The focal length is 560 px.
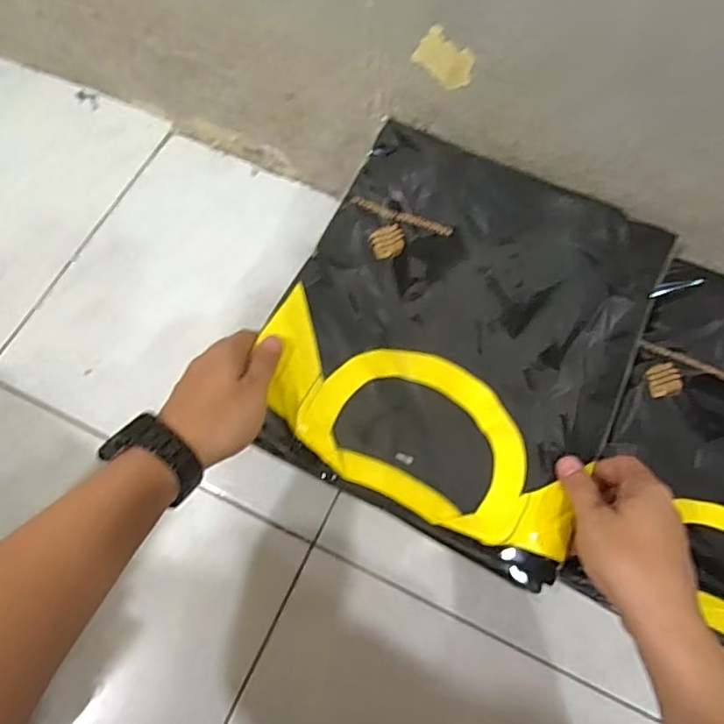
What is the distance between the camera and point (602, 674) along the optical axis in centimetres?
49.1

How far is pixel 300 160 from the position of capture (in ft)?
2.17

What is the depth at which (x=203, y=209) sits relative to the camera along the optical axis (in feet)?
2.23

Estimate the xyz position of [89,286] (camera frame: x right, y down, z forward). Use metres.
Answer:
(-0.314, -0.088, 0.642)

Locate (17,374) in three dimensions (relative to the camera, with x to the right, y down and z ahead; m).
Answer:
(-0.371, 0.014, 0.600)

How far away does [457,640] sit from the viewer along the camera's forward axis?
497 millimetres

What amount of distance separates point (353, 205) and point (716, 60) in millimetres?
289

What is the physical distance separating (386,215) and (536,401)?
0.686 feet

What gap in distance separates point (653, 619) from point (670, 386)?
238 millimetres

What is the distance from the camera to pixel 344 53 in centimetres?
51.8

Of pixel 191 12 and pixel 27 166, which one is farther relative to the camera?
pixel 27 166

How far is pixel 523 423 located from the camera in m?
0.44

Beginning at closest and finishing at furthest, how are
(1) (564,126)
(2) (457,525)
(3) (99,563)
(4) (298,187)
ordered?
1. (3) (99,563)
2. (2) (457,525)
3. (1) (564,126)
4. (4) (298,187)

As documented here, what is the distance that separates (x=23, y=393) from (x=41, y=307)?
106mm

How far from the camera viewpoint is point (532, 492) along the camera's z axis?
0.42m

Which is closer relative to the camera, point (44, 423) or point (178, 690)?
point (178, 690)

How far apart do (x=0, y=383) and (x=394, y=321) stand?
1.443ft

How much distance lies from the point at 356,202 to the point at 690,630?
15.83 inches

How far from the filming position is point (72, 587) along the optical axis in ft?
0.95

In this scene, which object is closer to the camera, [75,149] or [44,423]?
[44,423]

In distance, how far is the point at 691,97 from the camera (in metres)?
0.41

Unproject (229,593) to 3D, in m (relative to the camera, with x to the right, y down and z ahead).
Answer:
(-0.124, 0.217, 0.519)

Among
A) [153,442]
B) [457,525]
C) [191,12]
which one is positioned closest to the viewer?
[153,442]
